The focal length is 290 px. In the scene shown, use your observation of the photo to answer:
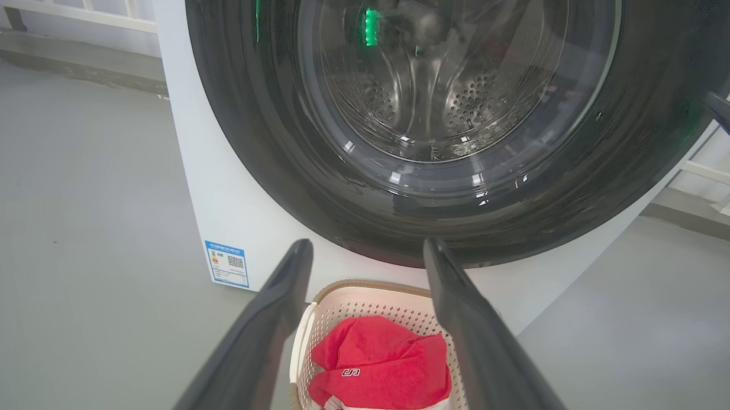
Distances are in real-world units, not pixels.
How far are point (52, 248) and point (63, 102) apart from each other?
2.300 ft

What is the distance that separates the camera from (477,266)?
0.366 metres

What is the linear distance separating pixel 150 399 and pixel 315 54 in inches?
20.36

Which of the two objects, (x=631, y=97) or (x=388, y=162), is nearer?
(x=631, y=97)

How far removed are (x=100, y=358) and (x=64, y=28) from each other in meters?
1.333

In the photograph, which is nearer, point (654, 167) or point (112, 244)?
point (654, 167)

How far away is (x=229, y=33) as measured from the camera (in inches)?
9.94

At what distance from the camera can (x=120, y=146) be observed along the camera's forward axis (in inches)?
32.24

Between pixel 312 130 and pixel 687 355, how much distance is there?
0.959 meters

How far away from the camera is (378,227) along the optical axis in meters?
0.361

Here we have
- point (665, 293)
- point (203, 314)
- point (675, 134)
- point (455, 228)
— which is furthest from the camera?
point (665, 293)

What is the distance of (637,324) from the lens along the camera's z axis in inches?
26.48

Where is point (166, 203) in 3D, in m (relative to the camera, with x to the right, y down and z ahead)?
(-0.478, -0.003, 0.696)

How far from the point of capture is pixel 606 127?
0.265 m

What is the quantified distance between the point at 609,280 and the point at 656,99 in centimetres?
75.3

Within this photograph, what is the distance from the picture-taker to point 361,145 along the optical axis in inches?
14.12

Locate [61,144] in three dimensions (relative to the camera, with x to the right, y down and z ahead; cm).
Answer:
(-86.1, -17.2, 78.6)

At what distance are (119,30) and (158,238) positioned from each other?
37.20 inches

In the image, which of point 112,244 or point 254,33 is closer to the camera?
point 254,33

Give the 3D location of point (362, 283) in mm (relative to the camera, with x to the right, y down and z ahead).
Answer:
(-4, 124, 462)

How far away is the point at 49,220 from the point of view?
1.967 ft

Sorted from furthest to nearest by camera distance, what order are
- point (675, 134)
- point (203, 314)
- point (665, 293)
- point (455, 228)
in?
point (665, 293) → point (203, 314) → point (455, 228) → point (675, 134)

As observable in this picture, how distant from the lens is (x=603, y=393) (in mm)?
523
